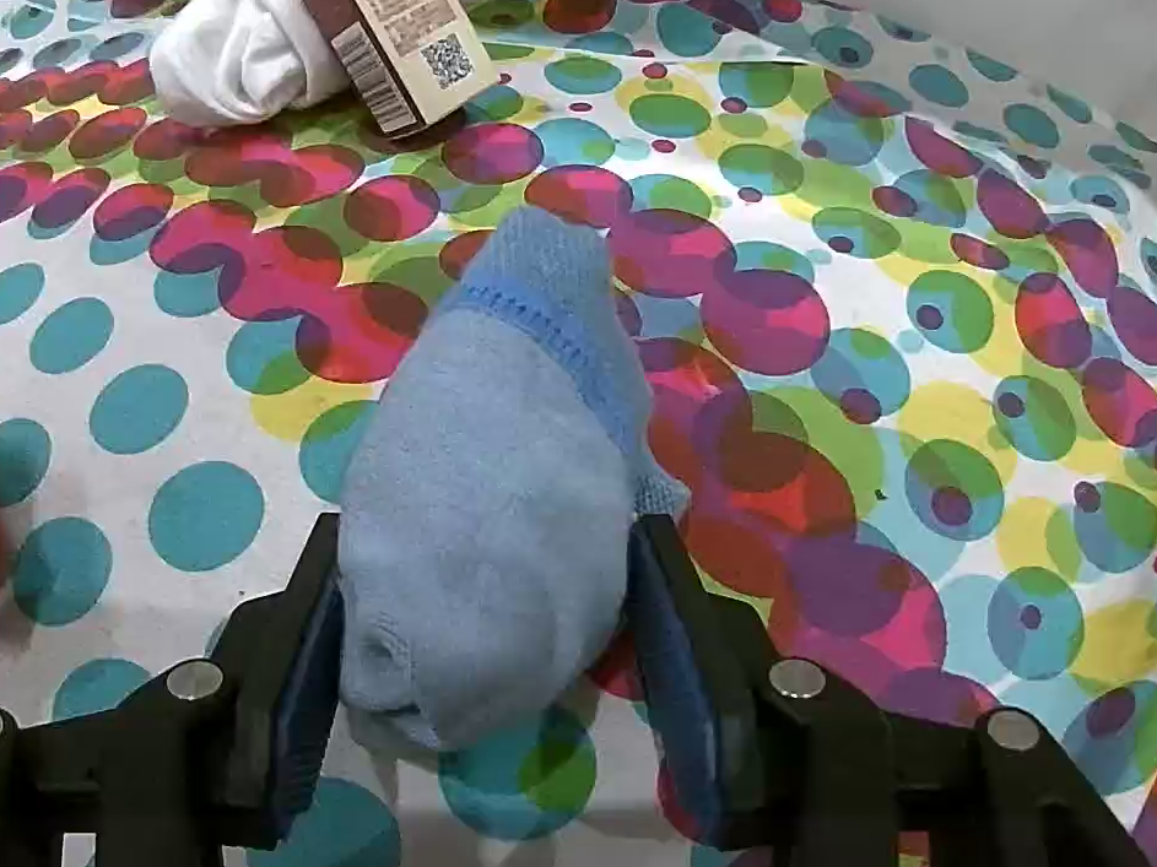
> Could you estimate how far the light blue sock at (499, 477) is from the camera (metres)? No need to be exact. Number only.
0.08
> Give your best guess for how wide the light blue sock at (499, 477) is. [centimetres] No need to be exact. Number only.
3
